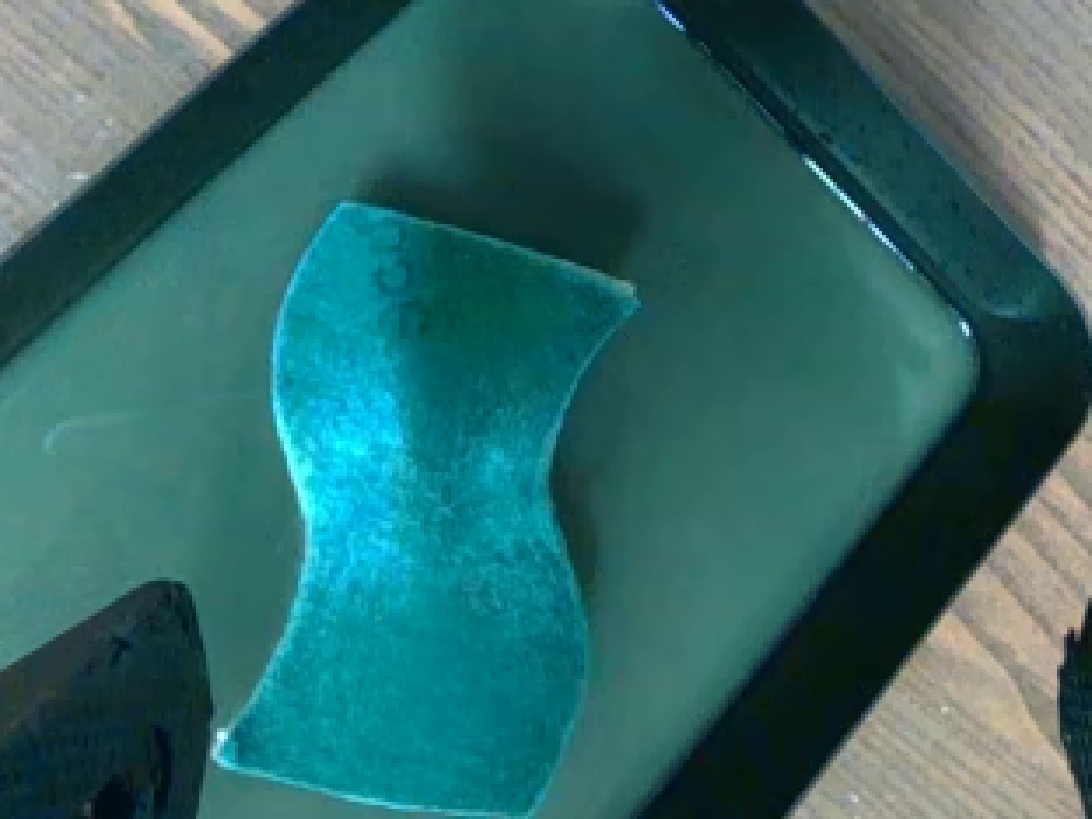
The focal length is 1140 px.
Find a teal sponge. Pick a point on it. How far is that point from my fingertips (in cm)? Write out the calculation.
Where the fingertips would meet: pixel (627, 649), depth ≈ 9.5 cm
Teal sponge: pixel (428, 505), depth ≈ 22.7 cm
Forward = object depth - fingertip depth = 22.7 - 9.5 = 13.2 cm
Right of the fingertips ≈ -4.1 cm
Down from the fingertips ≈ 1.8 cm
Distance = sqrt(forward^2 + right^2 + down^2) = sqrt(13.2^2 + (-4.1)^2 + 1.8^2) = 13.9 cm
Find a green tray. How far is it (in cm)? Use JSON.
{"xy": [915, 246], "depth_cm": 28.8}
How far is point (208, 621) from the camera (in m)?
0.24
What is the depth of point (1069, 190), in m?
0.32
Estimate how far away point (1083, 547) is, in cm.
30.4
